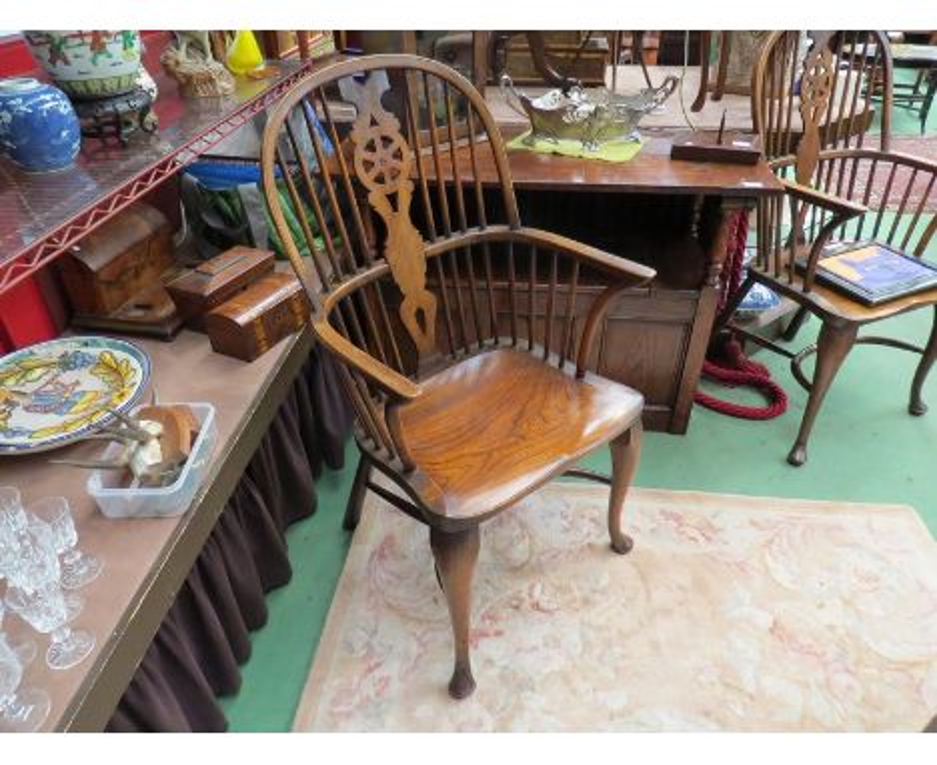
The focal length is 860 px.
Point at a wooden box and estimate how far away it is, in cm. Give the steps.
Pixel: (119, 261)
Opposite edges: (71, 301), (167, 219)
Size in the image = sqrt((167 - 71)^2 + (301 - 219)^2) = 126 px
Actual size ≈ 23.3 cm
Depth = focal length * actual size / size in the image = 860 * 23.3 / 126 = 159.0 cm
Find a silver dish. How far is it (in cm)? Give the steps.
Pixel: (585, 113)
Opposite edges: (515, 111), (675, 89)
Size in the image = sqrt((675 - 515)^2 + (111 - 89)^2) = 162 px
Actual size ≈ 33.5 cm
Depth = focal length * actual size / size in the image = 860 * 33.5 / 162 = 177.8 cm
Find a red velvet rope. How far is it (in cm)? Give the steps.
Pixel: (733, 353)
Opposite edges: (739, 213), (743, 417)
Size in the image = sqrt((743 - 739)^2 + (417 - 213)^2) = 204 px
Actual size ≈ 50.6 cm
Depth = focal length * actual size / size in the image = 860 * 50.6 / 204 = 213.3 cm
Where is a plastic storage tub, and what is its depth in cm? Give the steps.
Pixel: (159, 495)
Opposite edges: (105, 513), (217, 439)
Size in the image = sqrt((217 - 105)^2 + (513 - 439)^2) = 134 px
Actual size ≈ 19.1 cm
Depth = focal length * actual size / size in the image = 860 * 19.1 / 134 = 122.6 cm
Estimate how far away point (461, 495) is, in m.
1.297
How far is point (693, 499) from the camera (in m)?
1.810
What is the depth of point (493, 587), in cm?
163.5
